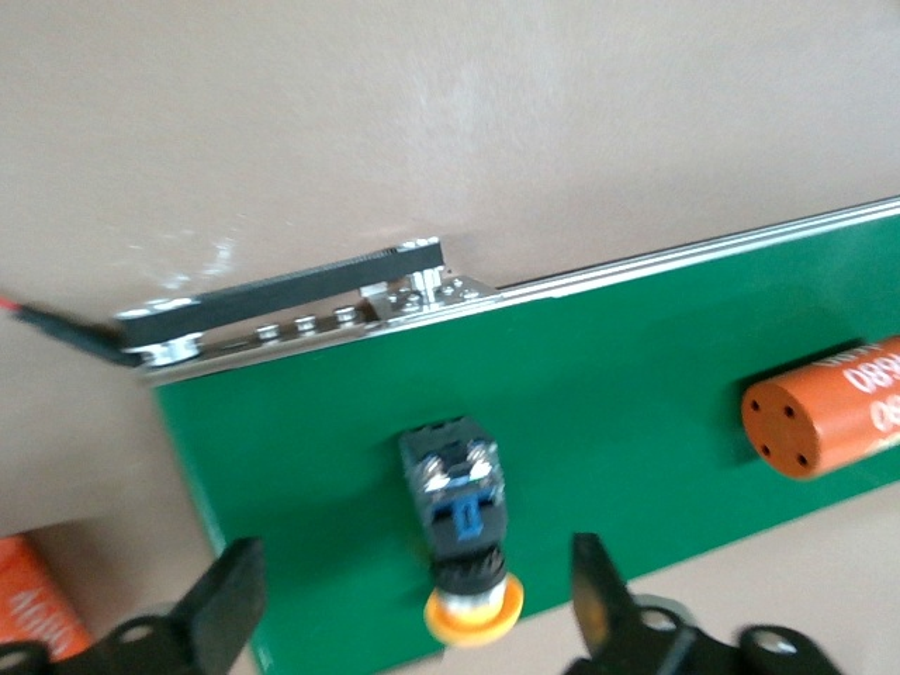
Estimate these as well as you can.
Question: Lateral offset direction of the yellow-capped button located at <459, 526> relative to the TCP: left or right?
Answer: Right.

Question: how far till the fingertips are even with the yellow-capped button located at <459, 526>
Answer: Around 2.5 cm forward.

